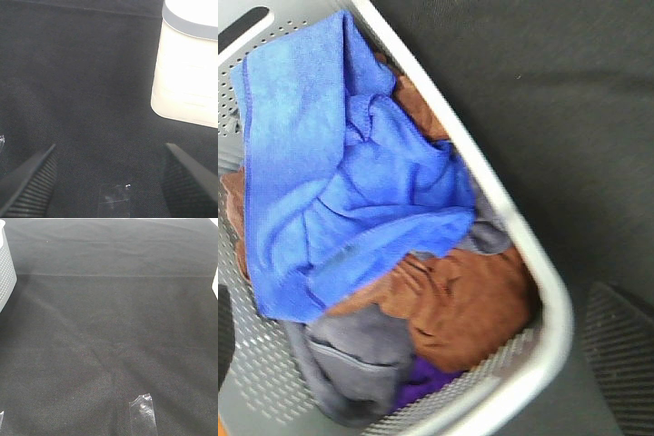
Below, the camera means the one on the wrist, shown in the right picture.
Is the gripper pointing at the royal-blue towel seen at column 334, row 173 tightly enough, meaning within 4 cm? Write 1 for yes and 0 for no.
0

How far must I push the gripper forward so the fingertips line up with the grey perforated basket seen at column 521, row 242?
13.6 cm

Tell me the sideways offset of the grey perforated basket seen at column 521, row 242 relative to the end effector.
6.8 cm right

The royal-blue towel seen at column 334, row 173 — depth?
41.8 cm

